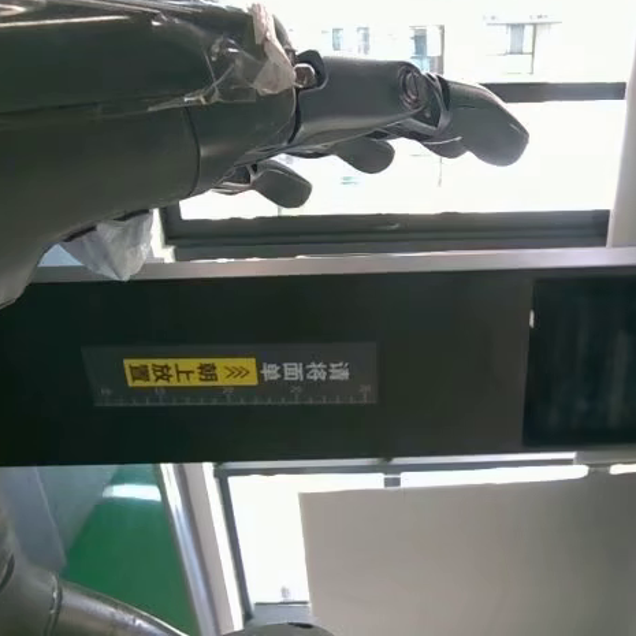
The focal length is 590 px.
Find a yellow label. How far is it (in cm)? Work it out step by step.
Position in the image: (152, 372)
Edge pixels: (125, 373), (256, 373)
Span in pixels = 256 − 125 = 131 px
True span ≈ 9.4 cm
Depth = focal length × true span / span in pixels = 590 × 9.4 / 131 = 42.3 cm
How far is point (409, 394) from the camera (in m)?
0.425
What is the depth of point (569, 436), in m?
0.442
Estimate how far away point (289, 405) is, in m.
0.427
